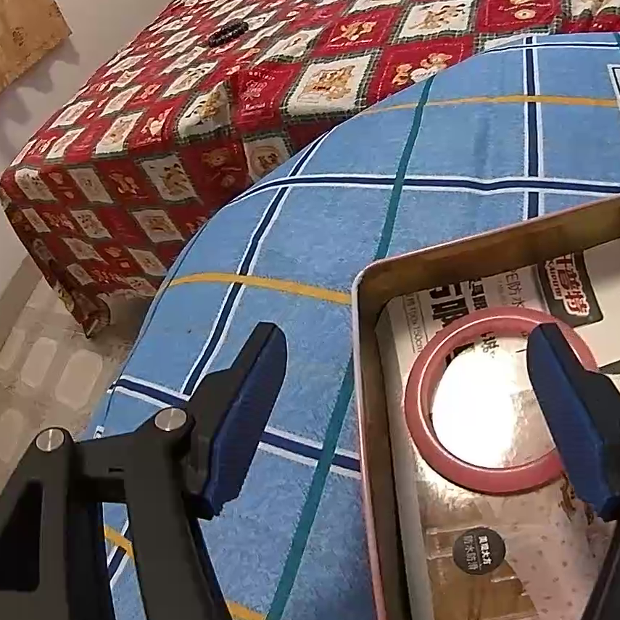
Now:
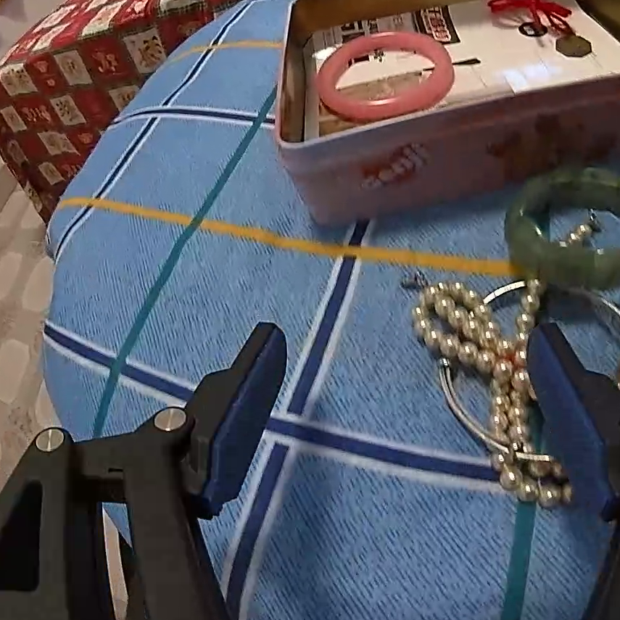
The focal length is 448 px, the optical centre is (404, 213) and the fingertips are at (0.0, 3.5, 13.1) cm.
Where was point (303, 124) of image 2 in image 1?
[393, 482]
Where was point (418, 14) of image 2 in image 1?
[542, 268]
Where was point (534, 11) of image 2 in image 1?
out of view
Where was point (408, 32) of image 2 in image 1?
[530, 306]
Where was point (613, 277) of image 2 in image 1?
out of view
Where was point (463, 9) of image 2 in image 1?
[604, 254]
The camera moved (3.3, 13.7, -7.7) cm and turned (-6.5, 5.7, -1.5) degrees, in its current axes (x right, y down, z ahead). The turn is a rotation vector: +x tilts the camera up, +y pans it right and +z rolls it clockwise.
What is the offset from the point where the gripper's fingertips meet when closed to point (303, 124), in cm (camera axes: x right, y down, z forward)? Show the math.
Same point in image 1: (393, 482)
Lens distortion: too large to triangulate
Depth by eye: about 23.7 cm
Right of the camera: about -5.5 cm
Down from the camera: about -4.9 cm
Offset = (right, down, depth) - fingertips = (-5.5, -4.9, 23.7) - (0.0, 3.5, 13.1) = (-5.5, -8.4, 10.6) cm
Would the fingertips close on that exact spot? no
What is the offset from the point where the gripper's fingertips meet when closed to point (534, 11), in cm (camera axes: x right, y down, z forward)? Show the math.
Same point in image 1: out of view, so can't triangulate
Depth by eye: about 25.6 cm
Right of the camera: about 8.3 cm
Down from the camera: about -12.8 cm
Offset = (right, down, depth) - fingertips = (8.3, -12.8, 25.6) - (0.0, 3.5, 13.1) = (8.3, -16.3, 12.5) cm
Would the fingertips close on that exact spot? no
